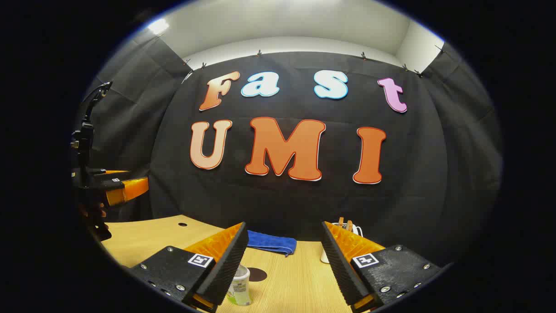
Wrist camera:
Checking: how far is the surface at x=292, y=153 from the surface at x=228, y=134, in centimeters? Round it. 33 centimeters
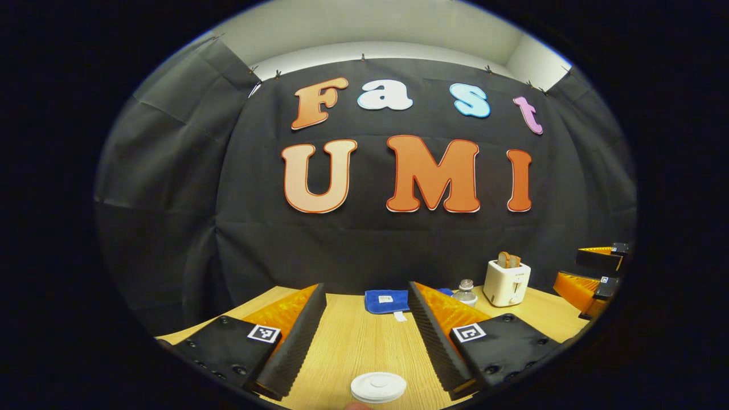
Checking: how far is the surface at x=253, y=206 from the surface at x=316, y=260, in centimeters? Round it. 37 centimeters
